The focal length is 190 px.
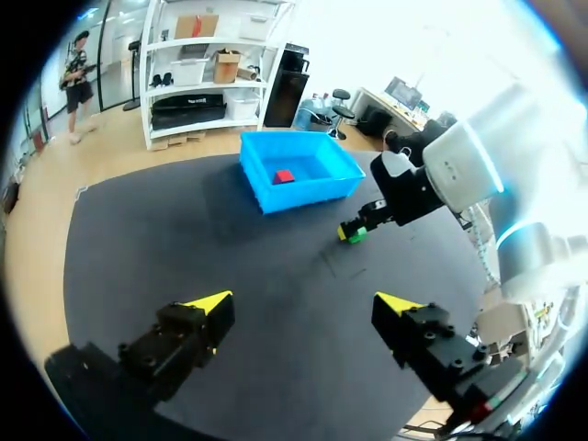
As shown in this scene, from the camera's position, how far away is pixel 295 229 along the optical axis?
1.122ft

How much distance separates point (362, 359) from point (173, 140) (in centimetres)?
191.4

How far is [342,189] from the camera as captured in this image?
0.40 m

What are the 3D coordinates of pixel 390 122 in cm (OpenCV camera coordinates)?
(139.5, -161.7, 252.5)

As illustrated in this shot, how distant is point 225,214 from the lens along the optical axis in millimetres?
314

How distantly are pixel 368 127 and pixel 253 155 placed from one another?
9.310ft

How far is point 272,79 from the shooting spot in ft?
4.45

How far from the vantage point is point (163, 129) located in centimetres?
120.9

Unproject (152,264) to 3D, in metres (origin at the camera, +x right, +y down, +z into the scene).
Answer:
(-0.224, 0.059, 0.221)

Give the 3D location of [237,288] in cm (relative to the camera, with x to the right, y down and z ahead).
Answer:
(-9.2, 8.9, 25.2)

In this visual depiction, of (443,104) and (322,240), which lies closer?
(322,240)

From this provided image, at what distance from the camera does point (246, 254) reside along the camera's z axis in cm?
28.6

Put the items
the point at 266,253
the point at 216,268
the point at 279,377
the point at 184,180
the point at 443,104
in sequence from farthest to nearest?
the point at 443,104
the point at 184,180
the point at 266,253
the point at 216,268
the point at 279,377

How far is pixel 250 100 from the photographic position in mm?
1467

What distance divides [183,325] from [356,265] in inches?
12.35

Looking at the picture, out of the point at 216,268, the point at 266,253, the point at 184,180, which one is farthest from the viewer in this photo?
the point at 184,180

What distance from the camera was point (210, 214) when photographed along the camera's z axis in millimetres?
304

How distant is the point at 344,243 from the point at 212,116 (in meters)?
1.74

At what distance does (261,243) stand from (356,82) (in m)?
2.77

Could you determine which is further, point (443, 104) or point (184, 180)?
point (443, 104)

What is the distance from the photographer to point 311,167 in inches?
18.12

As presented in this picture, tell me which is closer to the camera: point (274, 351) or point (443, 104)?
point (274, 351)

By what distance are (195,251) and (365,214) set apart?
10.18 inches
